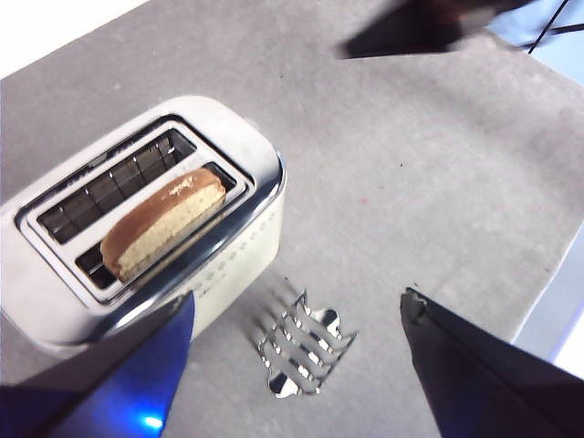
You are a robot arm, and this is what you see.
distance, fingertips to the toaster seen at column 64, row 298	25.1 centimeters
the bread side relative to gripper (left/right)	Left
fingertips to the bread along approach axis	15.1 centimeters
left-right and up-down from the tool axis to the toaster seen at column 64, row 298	Left 17.5 centimeters, down 9.2 centimeters
